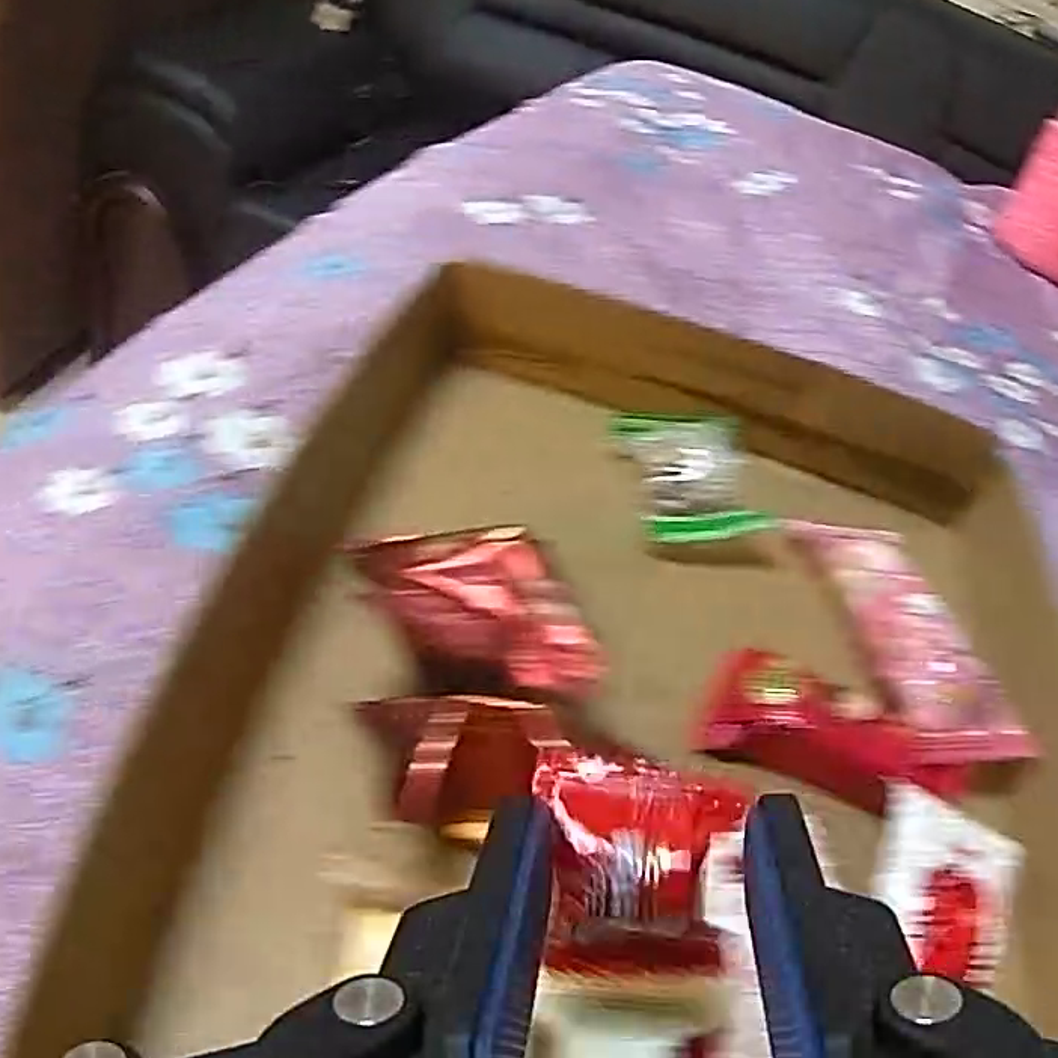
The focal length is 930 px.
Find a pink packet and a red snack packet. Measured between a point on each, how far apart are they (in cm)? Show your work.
Pink packet: pixel (912, 636), depth ≈ 24.0 cm
Red snack packet: pixel (787, 719), depth ≈ 21.5 cm
Offset in the image plane ≈ 4.2 cm
Depth offset = 24.0 − 21.5 = 2.5 cm
Distance = √(offset in the image plane² + depth offset²) = √(4.2² + 2.5²) = 4.9 cm
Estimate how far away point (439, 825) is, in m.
0.16
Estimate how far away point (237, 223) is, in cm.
106.7
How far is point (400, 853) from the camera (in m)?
0.18
